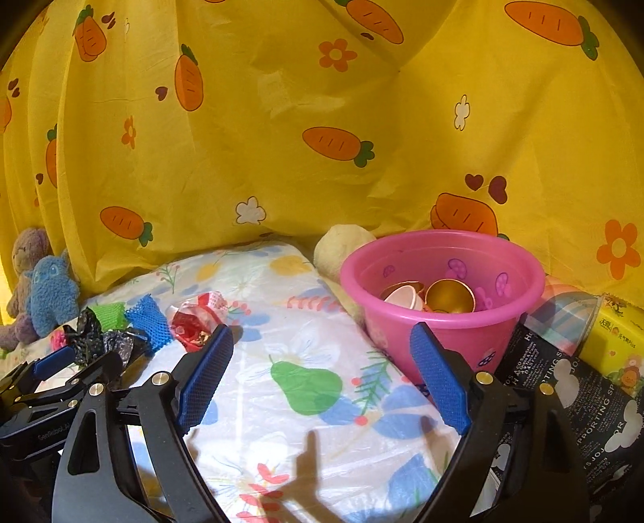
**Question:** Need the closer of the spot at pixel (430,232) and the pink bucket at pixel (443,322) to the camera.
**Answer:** the pink bucket at pixel (443,322)

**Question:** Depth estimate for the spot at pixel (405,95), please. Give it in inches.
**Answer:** 18 in

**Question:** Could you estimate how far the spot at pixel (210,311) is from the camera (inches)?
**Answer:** 10 in

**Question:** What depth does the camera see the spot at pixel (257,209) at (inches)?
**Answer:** 19 in

